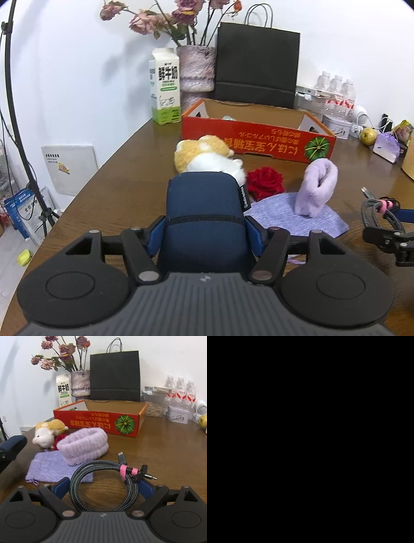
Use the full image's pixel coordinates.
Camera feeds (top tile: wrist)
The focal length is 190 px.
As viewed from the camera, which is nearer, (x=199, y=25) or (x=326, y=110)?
(x=199, y=25)

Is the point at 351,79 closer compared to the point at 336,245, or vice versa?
the point at 336,245

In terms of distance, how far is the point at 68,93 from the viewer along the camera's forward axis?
0.663 m

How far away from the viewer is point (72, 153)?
0.811 meters

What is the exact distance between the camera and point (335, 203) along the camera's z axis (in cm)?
26.1

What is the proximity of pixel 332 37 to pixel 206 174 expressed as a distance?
77.6 cm

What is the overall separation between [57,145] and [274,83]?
3.400ft

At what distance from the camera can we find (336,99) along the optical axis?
1.851 feet

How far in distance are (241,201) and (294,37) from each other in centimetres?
55.6

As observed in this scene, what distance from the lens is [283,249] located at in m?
0.078

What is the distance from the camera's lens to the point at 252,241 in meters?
0.118

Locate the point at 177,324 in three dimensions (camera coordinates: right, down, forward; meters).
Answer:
(-0.007, 0.039, 0.038)

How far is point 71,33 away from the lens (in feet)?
1.679

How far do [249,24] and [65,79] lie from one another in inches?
31.43

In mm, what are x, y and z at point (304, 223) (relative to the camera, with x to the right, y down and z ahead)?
(125, 66, 217)

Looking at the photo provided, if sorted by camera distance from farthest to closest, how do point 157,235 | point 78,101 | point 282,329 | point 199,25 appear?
1. point 78,101
2. point 199,25
3. point 157,235
4. point 282,329

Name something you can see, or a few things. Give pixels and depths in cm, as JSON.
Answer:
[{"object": "table", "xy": [124, 168], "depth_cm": 33.3}]

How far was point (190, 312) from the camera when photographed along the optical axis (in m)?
0.043
